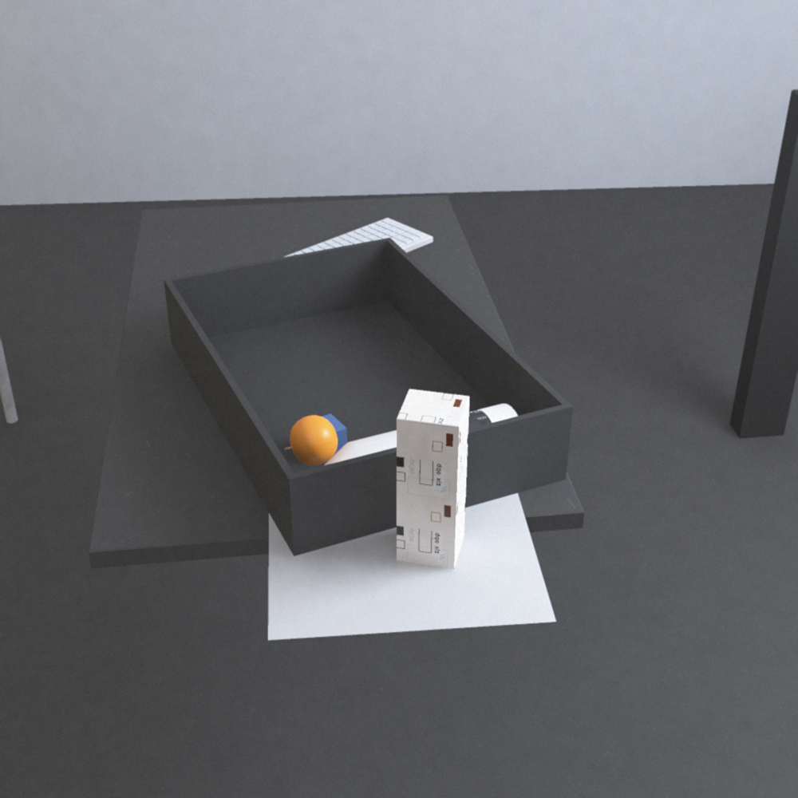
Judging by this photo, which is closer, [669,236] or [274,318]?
[274,318]

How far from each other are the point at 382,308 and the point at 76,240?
220.9cm

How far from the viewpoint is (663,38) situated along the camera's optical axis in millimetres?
4027

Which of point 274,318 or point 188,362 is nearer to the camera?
point 188,362

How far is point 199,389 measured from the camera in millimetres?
1773

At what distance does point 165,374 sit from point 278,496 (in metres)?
0.461

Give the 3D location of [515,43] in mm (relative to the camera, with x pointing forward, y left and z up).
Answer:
(3997, -406, 1244)

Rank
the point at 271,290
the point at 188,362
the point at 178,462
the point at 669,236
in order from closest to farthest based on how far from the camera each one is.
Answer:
the point at 178,462
the point at 188,362
the point at 271,290
the point at 669,236

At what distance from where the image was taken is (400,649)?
7.397ft

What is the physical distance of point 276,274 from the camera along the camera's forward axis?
1.915m

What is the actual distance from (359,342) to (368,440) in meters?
0.429

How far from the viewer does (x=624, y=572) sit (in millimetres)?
2449

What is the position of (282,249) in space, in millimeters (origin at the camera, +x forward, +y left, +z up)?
(2228, 226, 292)

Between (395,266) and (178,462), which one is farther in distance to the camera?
(395,266)

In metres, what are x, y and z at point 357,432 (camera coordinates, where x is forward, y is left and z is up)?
(1.677, 0.062, -0.050)

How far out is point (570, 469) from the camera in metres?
2.770

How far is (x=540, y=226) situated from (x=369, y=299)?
6.928 ft

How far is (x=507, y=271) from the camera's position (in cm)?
370.0

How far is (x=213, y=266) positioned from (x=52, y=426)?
989mm

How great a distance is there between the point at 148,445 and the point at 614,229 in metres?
2.668

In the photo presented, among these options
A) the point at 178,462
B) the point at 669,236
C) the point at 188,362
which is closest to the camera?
the point at 178,462

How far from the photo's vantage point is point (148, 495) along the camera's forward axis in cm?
155.2

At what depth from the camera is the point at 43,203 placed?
417.5cm
